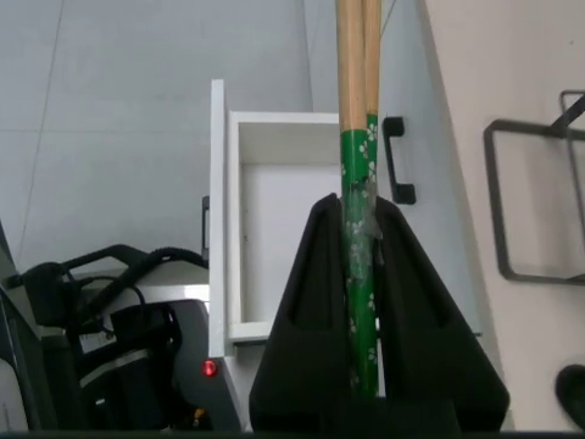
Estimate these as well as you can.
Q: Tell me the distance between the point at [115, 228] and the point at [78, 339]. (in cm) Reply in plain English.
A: The point at [78, 339] lies at a distance from the point at [115, 228] of about 35.2 cm.
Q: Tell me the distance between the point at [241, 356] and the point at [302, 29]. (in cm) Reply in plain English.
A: The point at [302, 29] lies at a distance from the point at [241, 356] of about 94.3 cm.
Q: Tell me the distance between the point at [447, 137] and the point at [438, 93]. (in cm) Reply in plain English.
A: The point at [438, 93] lies at a distance from the point at [447, 137] of about 4.1 cm.
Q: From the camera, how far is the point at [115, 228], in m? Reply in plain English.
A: In camera coordinates, the point at [115, 228] has a depth of 1.055 m.
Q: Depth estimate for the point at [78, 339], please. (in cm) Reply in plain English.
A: The point at [78, 339] is at a depth of 77.1 cm.
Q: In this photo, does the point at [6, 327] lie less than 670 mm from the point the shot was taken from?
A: yes
